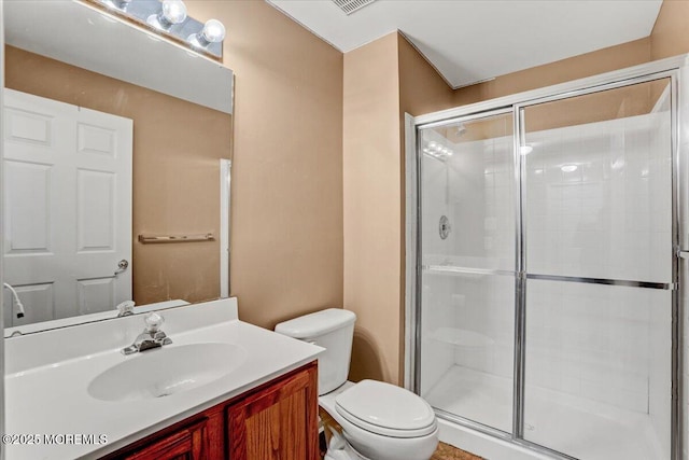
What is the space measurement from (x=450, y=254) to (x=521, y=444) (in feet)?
3.66

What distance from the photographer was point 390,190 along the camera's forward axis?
79.2 inches

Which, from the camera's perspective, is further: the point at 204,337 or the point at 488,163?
the point at 488,163

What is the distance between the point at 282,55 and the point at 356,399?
179 centimetres

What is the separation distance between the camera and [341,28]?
1969 millimetres

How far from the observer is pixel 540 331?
93.3 inches

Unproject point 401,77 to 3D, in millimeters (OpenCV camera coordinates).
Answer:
(340, -921, 2004)

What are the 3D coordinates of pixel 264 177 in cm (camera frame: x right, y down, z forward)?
(-41, -27, 170)

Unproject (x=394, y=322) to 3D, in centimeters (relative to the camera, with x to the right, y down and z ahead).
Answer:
(30, 56, 200)

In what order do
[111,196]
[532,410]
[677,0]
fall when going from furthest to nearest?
[532,410] > [677,0] > [111,196]

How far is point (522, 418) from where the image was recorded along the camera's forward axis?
1.84m

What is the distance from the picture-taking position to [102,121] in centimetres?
116

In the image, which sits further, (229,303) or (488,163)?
(488,163)

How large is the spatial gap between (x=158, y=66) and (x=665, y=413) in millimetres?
2788

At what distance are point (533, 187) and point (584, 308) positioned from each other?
896 millimetres

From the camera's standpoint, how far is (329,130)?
211cm

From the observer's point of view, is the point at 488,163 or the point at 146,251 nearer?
the point at 146,251

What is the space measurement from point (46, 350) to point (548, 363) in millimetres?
2746

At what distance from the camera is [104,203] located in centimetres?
117

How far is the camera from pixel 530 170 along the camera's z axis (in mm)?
2154

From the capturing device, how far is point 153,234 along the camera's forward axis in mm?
1293

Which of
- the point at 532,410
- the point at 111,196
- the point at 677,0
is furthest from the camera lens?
the point at 532,410

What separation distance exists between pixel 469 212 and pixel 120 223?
2.03 metres
